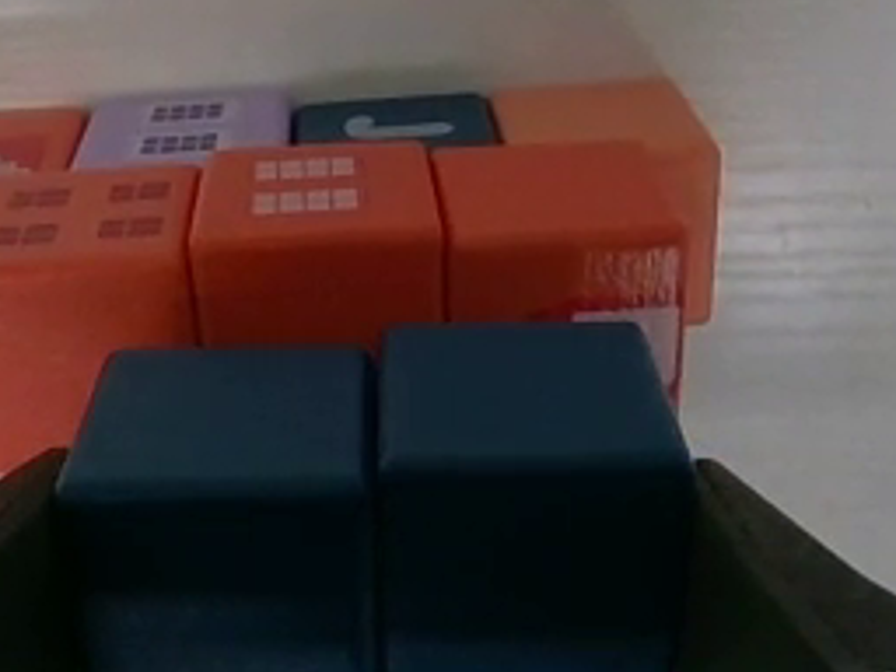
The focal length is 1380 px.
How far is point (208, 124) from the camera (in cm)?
20.0
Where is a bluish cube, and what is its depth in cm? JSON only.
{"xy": [211, 495], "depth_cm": 12.8}
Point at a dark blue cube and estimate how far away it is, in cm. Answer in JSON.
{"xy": [537, 488], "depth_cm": 12.9}
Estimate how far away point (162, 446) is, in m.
0.133
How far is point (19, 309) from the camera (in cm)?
16.0
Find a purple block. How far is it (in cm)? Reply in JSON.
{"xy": [148, 127], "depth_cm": 19.9}
